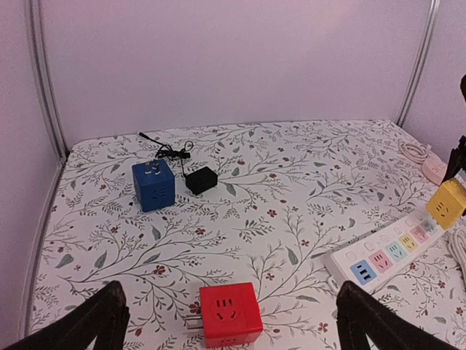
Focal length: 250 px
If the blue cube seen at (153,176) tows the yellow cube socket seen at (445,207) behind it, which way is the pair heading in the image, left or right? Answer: Left
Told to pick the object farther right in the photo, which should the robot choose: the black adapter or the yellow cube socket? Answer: The yellow cube socket
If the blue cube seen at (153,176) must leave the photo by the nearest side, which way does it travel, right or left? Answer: Left
